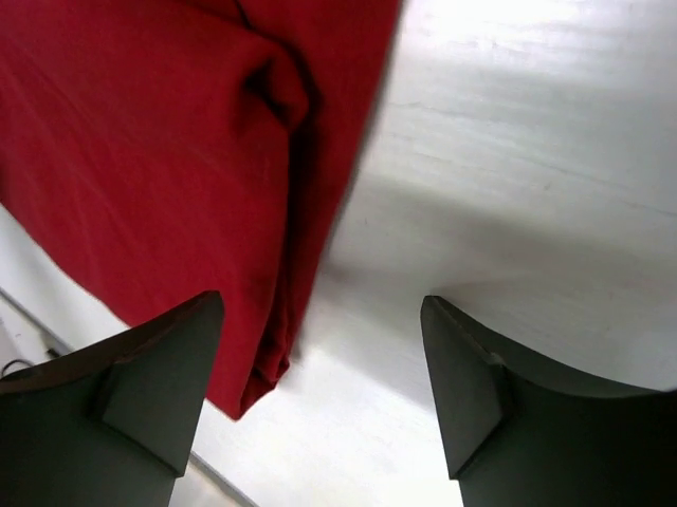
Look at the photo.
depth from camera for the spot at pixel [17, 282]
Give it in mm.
545
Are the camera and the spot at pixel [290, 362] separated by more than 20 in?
no
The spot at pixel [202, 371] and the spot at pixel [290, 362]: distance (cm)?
10.1
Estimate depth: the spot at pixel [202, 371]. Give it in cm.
13.1
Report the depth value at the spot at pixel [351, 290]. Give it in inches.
6.8
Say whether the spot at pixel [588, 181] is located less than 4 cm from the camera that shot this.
no
